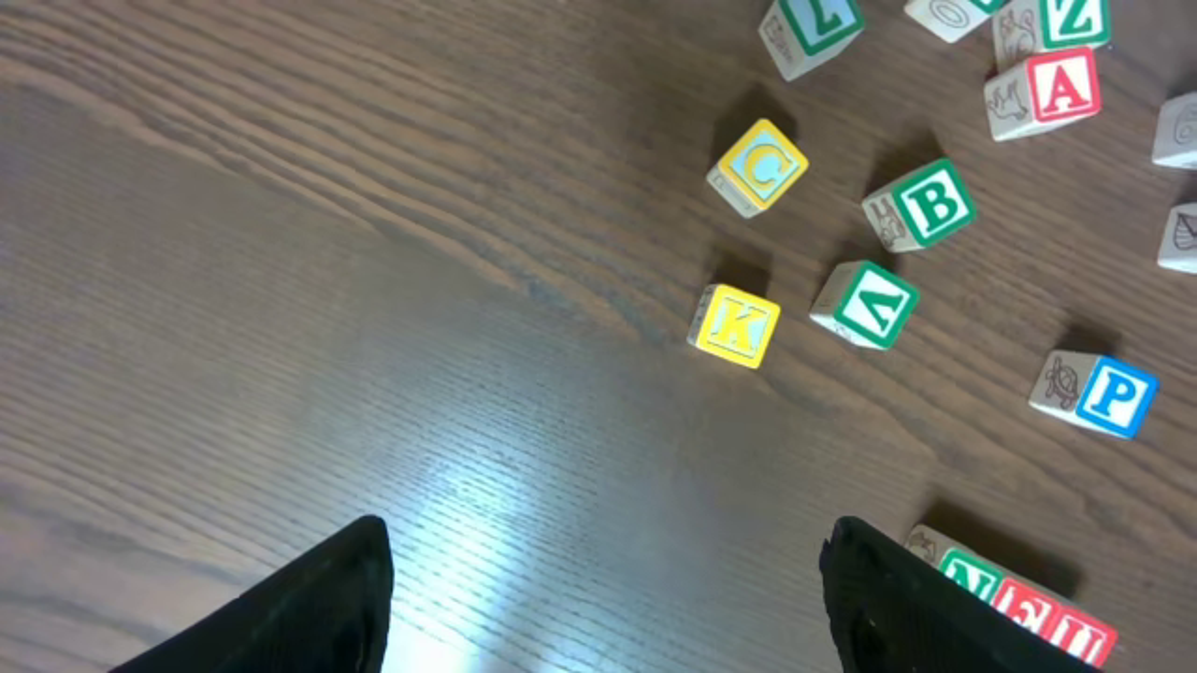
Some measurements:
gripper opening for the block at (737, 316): 3 cm
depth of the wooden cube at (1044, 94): 26 cm
